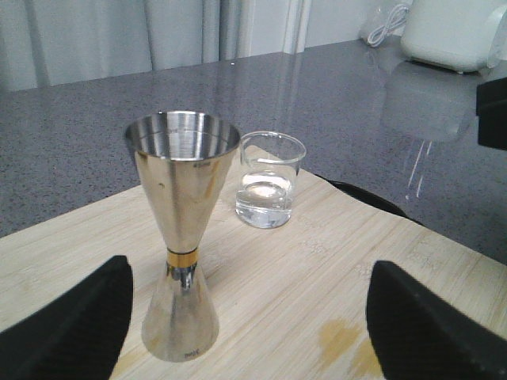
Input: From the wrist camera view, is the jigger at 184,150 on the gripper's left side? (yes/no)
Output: yes
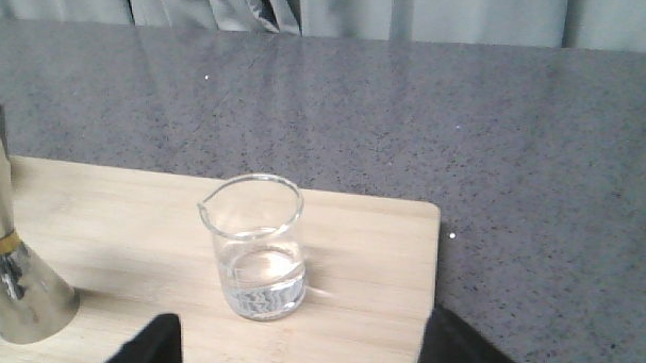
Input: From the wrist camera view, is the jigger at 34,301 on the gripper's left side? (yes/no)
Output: yes
